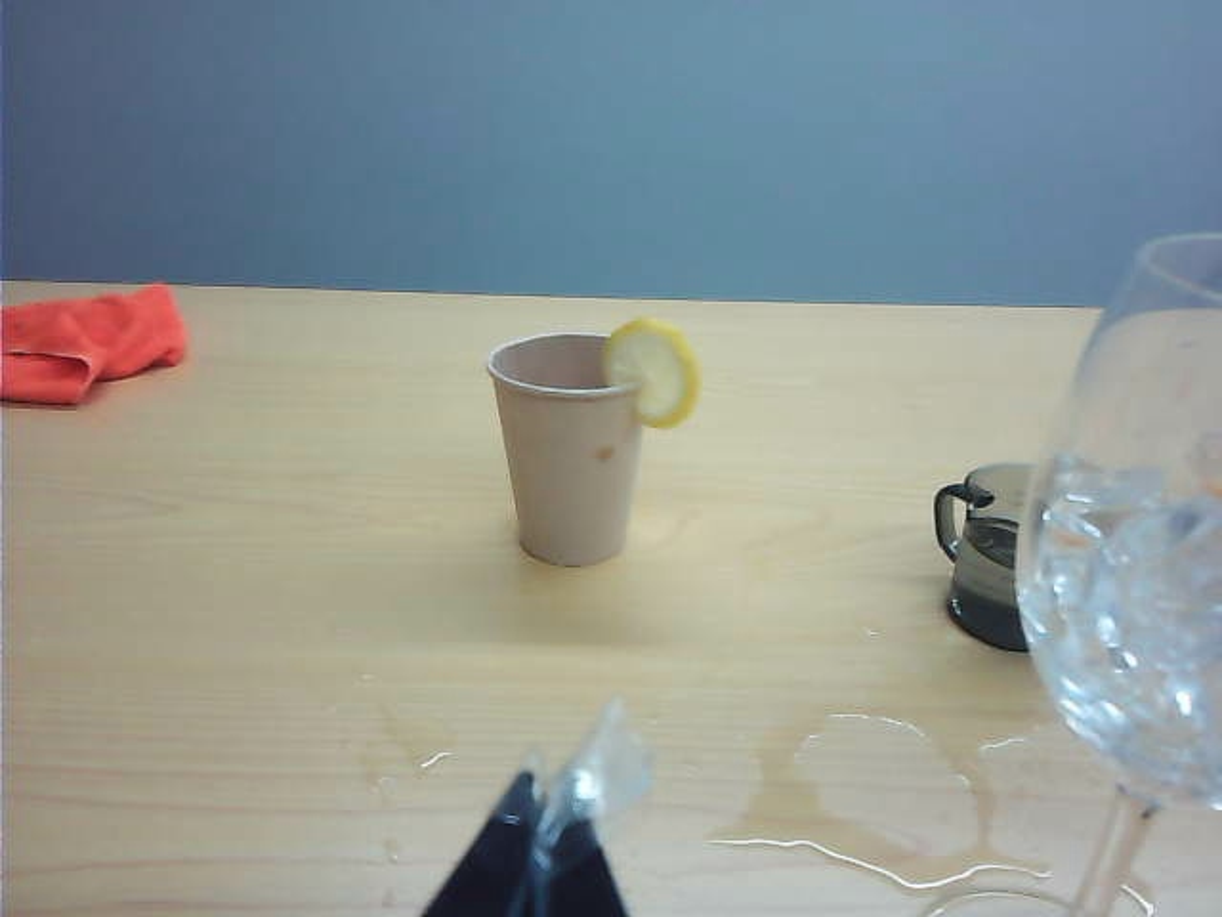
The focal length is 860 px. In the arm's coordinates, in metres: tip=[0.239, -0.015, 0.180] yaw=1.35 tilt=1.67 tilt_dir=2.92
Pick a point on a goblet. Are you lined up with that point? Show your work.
Goblet: at (1138, 575)
Going straight down, the gripper lands: below the image
Offset right in the image ~ 0.099 m
Offset up in the image ~ 0.062 m
Image right, in the arm's axes = (cos(yaw), sin(yaw)) = (cos(1.35), sin(1.35)) = (0.219, 0.976)
Image up, in the arm's axes = (-sin(yaw), cos(yaw)) = (-0.976, 0.219)
Move = offset right * image right + offset up * image up = 0.099 * (0.219, 0.976) + 0.062 * (-0.976, 0.219) = (-0.039, 0.110) m
Target = tip + move = (0.239, -0.015) + (-0.039, 0.110) = (0.200, 0.095) m
Length of the move = sqrt((-0.039)**2 + 0.110**2) = 0.117 m
Lined up (within 0.02 m)? 0.117 >= 0.02, so no
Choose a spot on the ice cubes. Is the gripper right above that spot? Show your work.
Ice cubes: at (1125, 619)
Going straight down, the gripper lands: below the image
Offset right in the image ~ 0.097 m
Offset up in the image ~ 0.060 m
Image right, in the arm's axes = (cos(yaw), sin(yaw)) = (cos(1.35), sin(1.35)) = (0.219, 0.976)
Image up, in the arm's axes = (-sin(yaw), cos(yaw)) = (-0.976, 0.219)
Move = offset right * image right + offset up * image up = 0.097 * (0.219, 0.976) + 0.060 * (-0.976, 0.219) = (-0.037, 0.108) m
Target = tip + move = (0.239, -0.015) + (-0.037, 0.108) = (0.202, 0.093) m
Length of the move = sqrt((-0.037)**2 + 0.108**2) = 0.114 m
Lined up (within 0.02 m)? 0.114 >= 0.02, so no
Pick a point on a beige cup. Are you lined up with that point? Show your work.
Beige cup: at (566, 447)
Going straight down, the gripper lands: below the image
Offset right in the image ~ -0.019 m
Offset up in the image ~ 0.273 m
Image right, in the arm's axes = (cos(yaw), sin(yaw)) = (cos(1.35), sin(1.35)) = (0.219, 0.976)
Image up, in the arm's axes = (-sin(yaw), cos(yaw)) = (-0.976, 0.219)
Move = offset right * image right + offset up * image up = -0.019 * (0.219, 0.976) + 0.273 * (-0.976, 0.219) = (-0.271, 0.041) m
Target = tip + move = (0.239, -0.015) + (-0.271, 0.041) = (-0.032, 0.026) m
Length of the move = sqrt((-0.271)**2 + 0.041**2) = 0.274 m
Lined up (within 0.02 m)? 0.274 >= 0.02, so no
